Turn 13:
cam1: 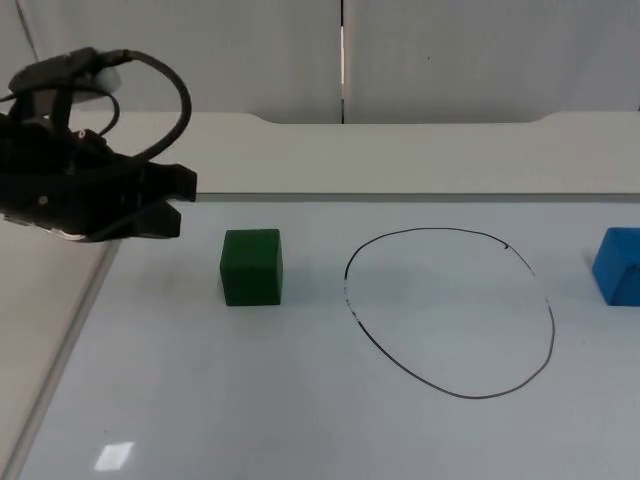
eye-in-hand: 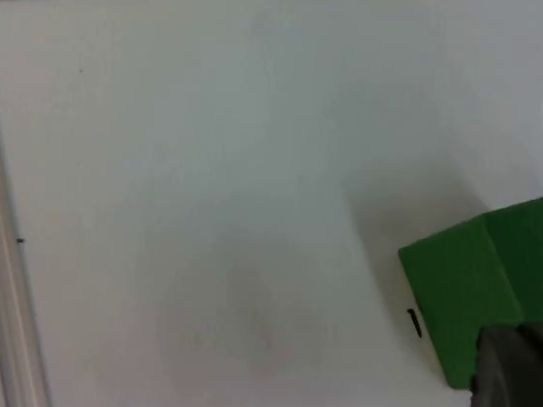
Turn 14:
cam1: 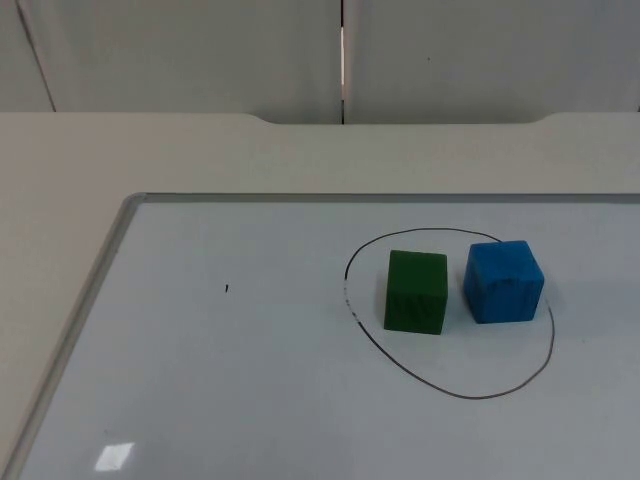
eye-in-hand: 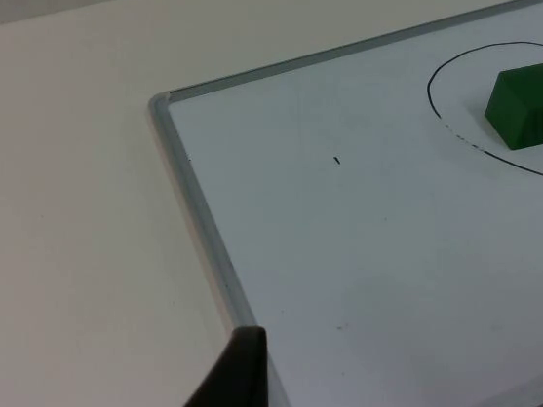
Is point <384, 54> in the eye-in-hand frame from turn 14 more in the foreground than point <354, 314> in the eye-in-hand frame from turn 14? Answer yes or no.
No
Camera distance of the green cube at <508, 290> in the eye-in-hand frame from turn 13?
About 169 mm
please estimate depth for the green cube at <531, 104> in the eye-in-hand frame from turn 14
About 489 mm
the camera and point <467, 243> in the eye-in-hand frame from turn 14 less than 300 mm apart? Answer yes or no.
No
